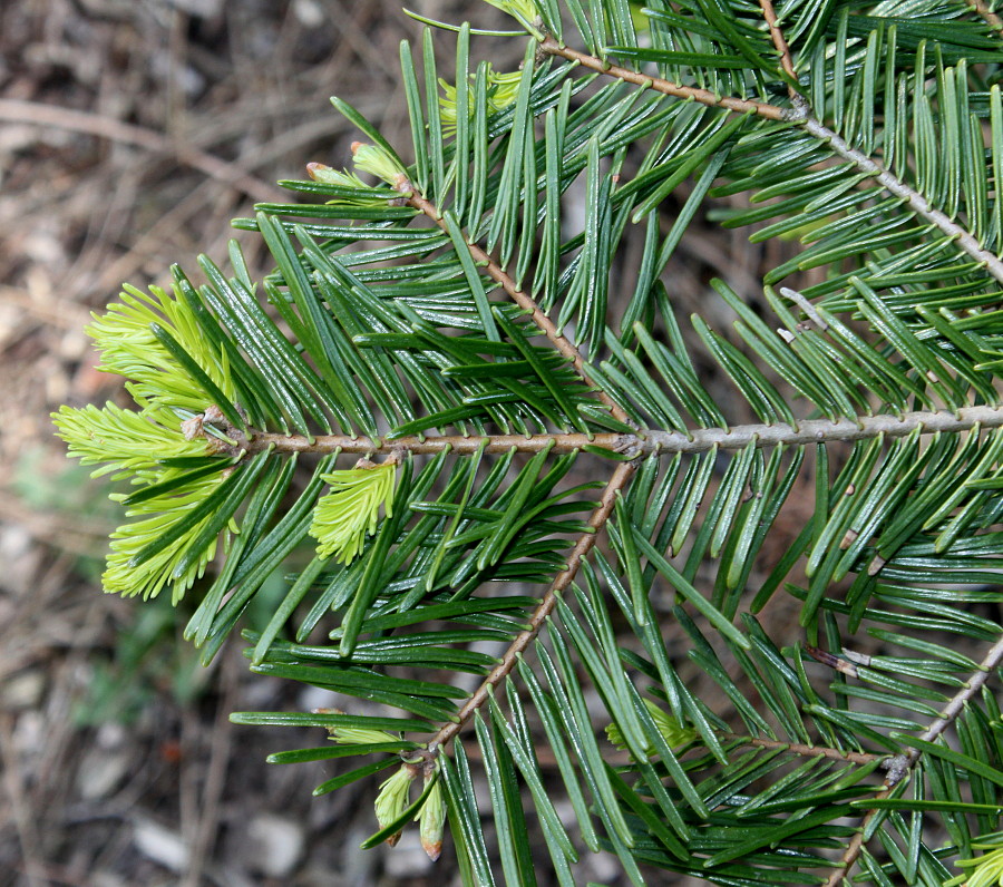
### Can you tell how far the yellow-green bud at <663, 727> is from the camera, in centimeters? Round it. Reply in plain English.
The yellow-green bud at <663, 727> is at a depth of 28 cm.

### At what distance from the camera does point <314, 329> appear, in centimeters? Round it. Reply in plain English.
The camera sees point <314, 329> at a depth of 24 cm.

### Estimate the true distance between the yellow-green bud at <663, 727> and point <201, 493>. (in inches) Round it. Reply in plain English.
The real-world distance between the yellow-green bud at <663, 727> and point <201, 493> is approximately 5 in.

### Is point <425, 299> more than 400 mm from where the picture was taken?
No

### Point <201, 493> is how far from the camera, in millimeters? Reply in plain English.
Measured from the camera, point <201, 493> is 241 mm away.

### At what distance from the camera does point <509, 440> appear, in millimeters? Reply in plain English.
The estimated depth of point <509, 440> from the camera is 251 mm.

